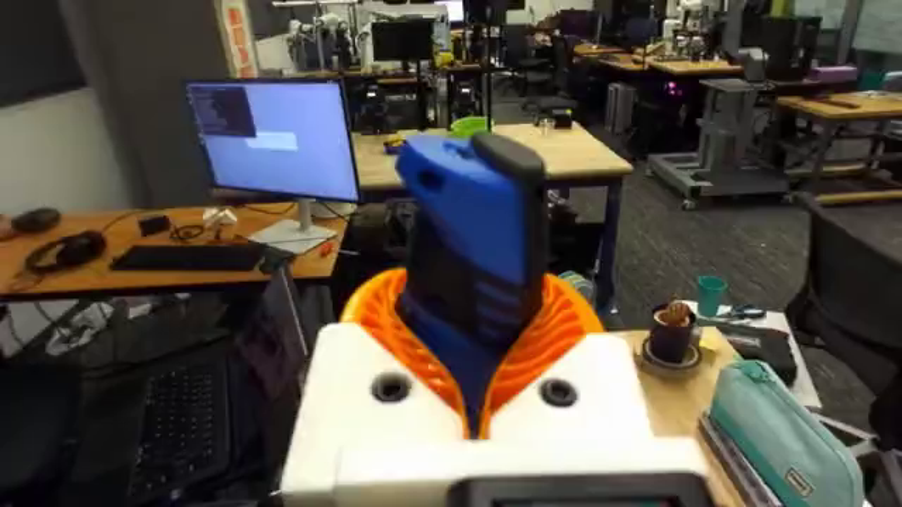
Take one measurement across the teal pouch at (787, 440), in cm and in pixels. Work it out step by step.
Physical size ≈ 10.4 cm
Endpoints: (755, 470), (813, 417)
Size in the image = √((813 - 755)² + (470 - 417)²) = 79 px
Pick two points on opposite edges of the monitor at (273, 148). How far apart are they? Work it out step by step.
Physical size ≈ 37.0 cm
Endpoints: (273, 80), (273, 193)
Size in the image = 193 - 80 = 113 px
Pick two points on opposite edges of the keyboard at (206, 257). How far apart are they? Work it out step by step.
Physical size ≈ 45.4 cm
Endpoints: (114, 260), (262, 256)
Size in the image = √((262 - 114)² + (260 - 256)²) = 148 px
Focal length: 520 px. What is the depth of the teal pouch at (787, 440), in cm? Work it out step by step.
Depth = focal length · physical size / size in the image = 520 · 10.4 / 79 = 68.5 cm
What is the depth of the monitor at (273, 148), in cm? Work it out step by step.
Depth = focal length · physical size / size in the image = 520 · 37.0 / 113 = 170.3 cm
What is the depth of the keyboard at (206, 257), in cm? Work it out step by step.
Depth = focal length · physical size / size in the image = 520 · 45.4 / 148 = 159.5 cm
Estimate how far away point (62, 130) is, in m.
2.78
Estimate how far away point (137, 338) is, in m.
2.53
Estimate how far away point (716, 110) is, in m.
3.97
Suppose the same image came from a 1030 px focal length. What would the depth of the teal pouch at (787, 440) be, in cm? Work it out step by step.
Depth = focal length · physical size / size in the image = 1030 · 10.4 / 79 = 135.6 cm
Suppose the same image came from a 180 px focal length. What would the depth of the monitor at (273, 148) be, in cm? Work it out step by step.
Depth = focal length · physical size / size in the image = 180 · 37.0 / 113 = 58.9 cm
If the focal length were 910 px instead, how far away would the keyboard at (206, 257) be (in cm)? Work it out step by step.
Depth = focal length · physical size / size in the image = 910 · 45.4 / 148 = 279.1 cm
